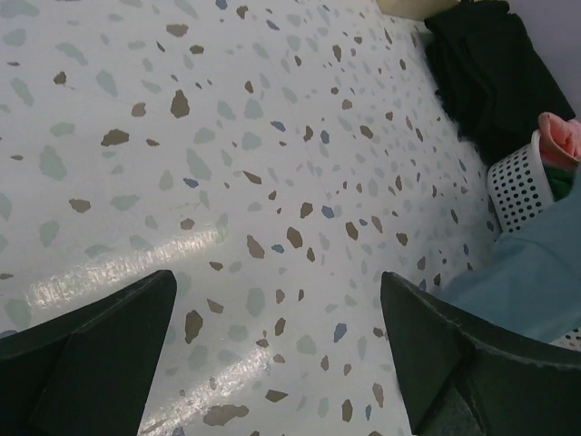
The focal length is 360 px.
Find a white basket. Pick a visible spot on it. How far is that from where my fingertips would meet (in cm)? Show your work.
Where the fingertips would meet: pixel (276, 279), depth ≈ 14.8 cm
White basket: pixel (519, 190), depth ≈ 50.4 cm
Forward = object depth - fingertip depth = 50.4 - 14.8 = 35.6 cm
Right of the fingertips ≈ 33.0 cm
Down from the fingertips ≈ -6.8 cm
Distance = sqrt(forward^2 + right^2 + down^2) = sqrt(35.6^2 + 33.0^2 + (-6.8)^2) = 49.0 cm
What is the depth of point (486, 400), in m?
0.069
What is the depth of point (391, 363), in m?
0.325
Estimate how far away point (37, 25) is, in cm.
22.3
